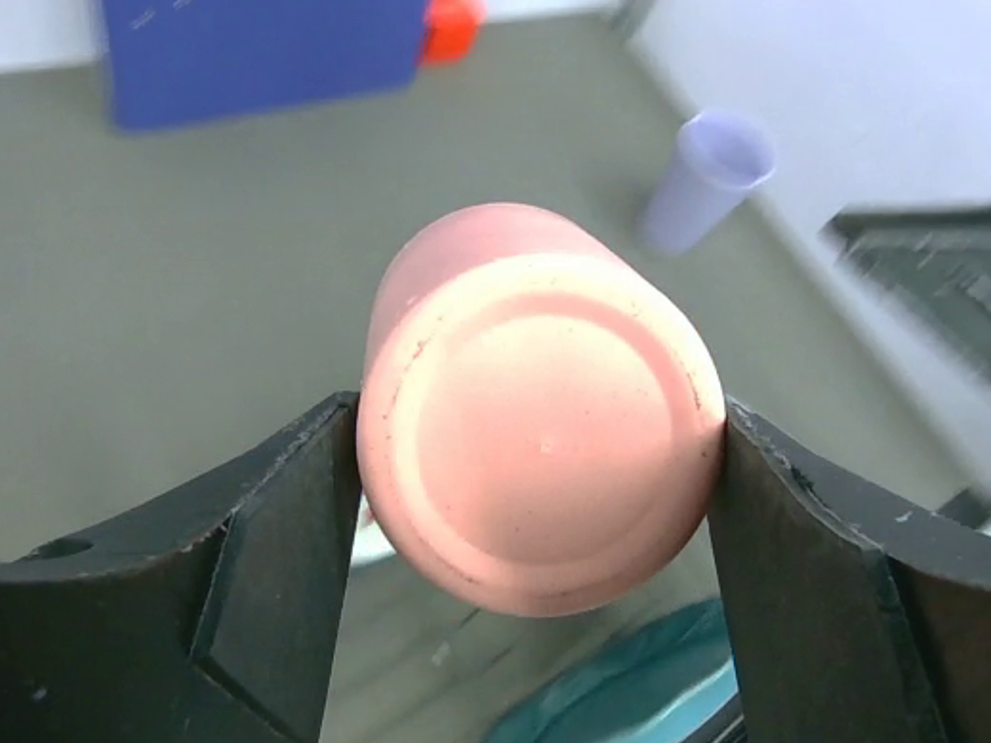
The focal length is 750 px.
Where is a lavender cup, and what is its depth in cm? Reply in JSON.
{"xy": [709, 180], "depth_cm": 65.8}
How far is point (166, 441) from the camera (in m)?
0.510
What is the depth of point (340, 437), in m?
0.125
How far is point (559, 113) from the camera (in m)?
0.831
